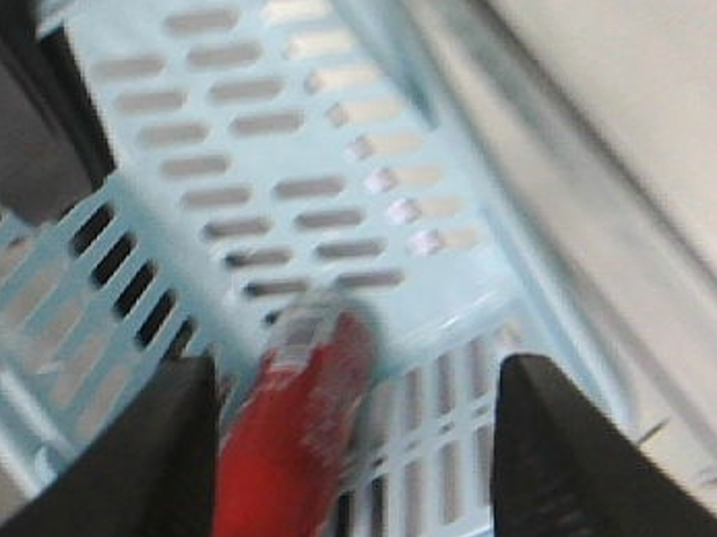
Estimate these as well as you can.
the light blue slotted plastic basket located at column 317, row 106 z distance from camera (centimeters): 44.5
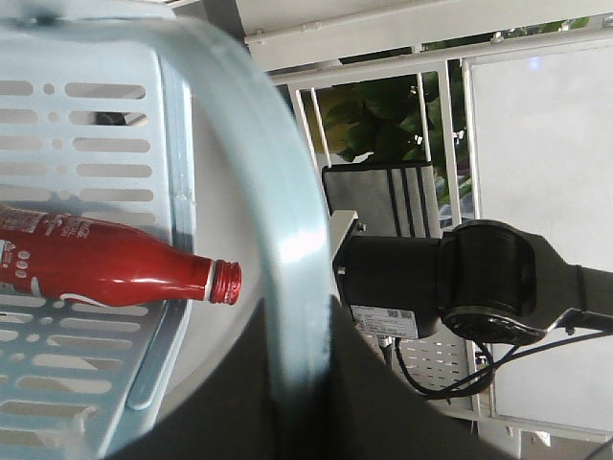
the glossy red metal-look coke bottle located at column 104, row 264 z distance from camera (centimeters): 26.6
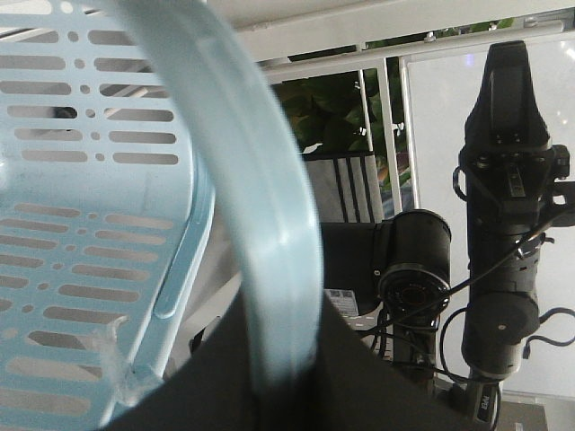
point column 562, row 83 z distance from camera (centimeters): 94.4
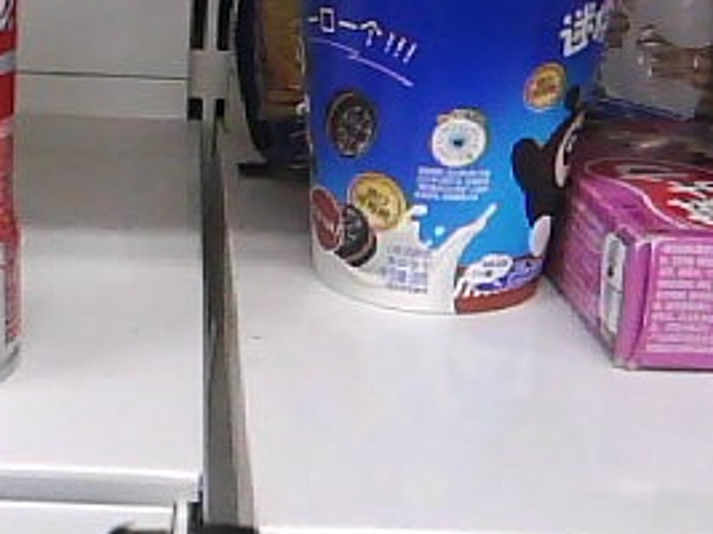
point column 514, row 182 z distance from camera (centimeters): 36.0
